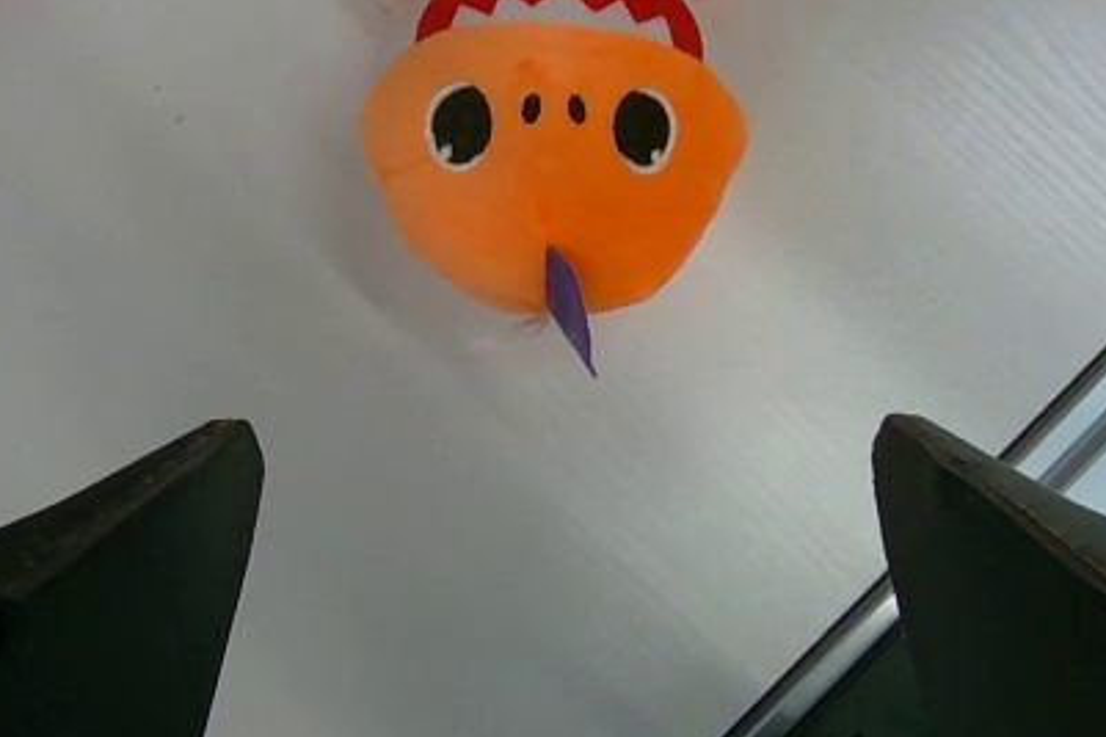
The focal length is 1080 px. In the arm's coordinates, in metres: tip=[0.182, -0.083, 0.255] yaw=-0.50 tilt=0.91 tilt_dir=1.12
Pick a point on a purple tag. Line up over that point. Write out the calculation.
Purple tag: pixel (569, 307)
Going straight down, the gripper lands at: (610, 384)
Gap right in the picture ≈ -0.009 m
Gap up in the picture ≈ 0.025 m
Picture right, in the arm's axes = (cos(yaw), sin(yaw)) = (cos(-0.50), sin(-0.50)) = (0.878, -0.479)
Picture up, in the arm's axes = (-sin(yaw), cos(yaw)) = (0.479, 0.878)
Move = gap right × picture right + gap up × picture up = -0.009 × (0.878, -0.479) + 0.025 × (0.479, 0.878) = (0.004, 0.026) m
Goal = tip + move = (0.182, -0.083) + (0.004, 0.026) = (0.186, -0.057) m
Length of the move = √(0.004² + 0.026²) = 0.026 m
Lined up before the move (within 0.02 m)? 0.026 ≥ 0.02, so no
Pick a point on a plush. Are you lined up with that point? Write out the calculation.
Plush: pixel (555, 139)
Going straight down, the gripper lands at: (610, 384)
Gap right in the picture ≈ -0.012 m
Gap up in the picture ≈ 0.071 m
Picture right, in the arm's axes = (cos(yaw), sin(yaw)) = (cos(-0.50), sin(-0.50)) = (0.878, -0.479)
Picture up, in the arm's axes = (-sin(yaw), cos(yaw)) = (0.479, 0.878)
Move = gap right × picture right + gap up × picture up = -0.012 × (0.878, -0.479) + 0.071 × (0.479, 0.878) = (0.023, 0.068) m
Goal = tip + move = (0.182, -0.083) + (0.023, 0.068) = (0.205, -0.015) m
Length of the move = √(0.023² + 0.068²) = 0.072 m
Lined up (within 0.02 m)? 0.072 ≥ 0.02, so no
